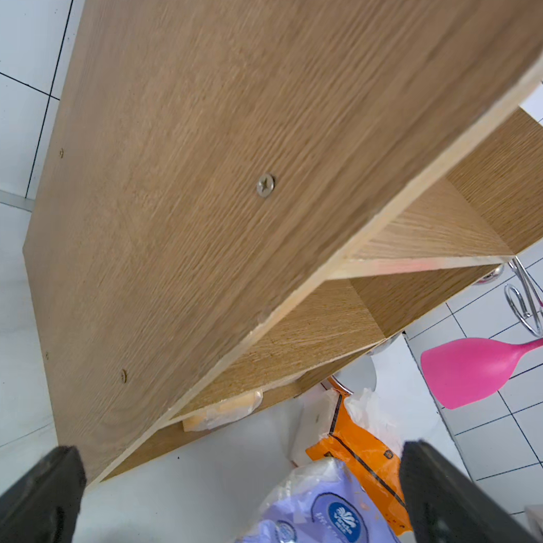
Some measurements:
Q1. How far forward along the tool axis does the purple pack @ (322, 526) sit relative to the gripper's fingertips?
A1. About 70 millimeters, forward only.

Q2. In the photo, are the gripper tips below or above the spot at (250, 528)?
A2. The gripper tips appear above the spot at (250, 528) in the photo.

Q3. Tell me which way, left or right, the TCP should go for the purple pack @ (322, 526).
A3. Pretty sure it's right.

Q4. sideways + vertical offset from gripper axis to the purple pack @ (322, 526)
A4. Go 63 millimeters right and 166 millimeters down.

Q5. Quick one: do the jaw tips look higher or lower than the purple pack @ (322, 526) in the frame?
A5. In the frame, the jaw tips appear higher than the purple pack @ (322, 526).

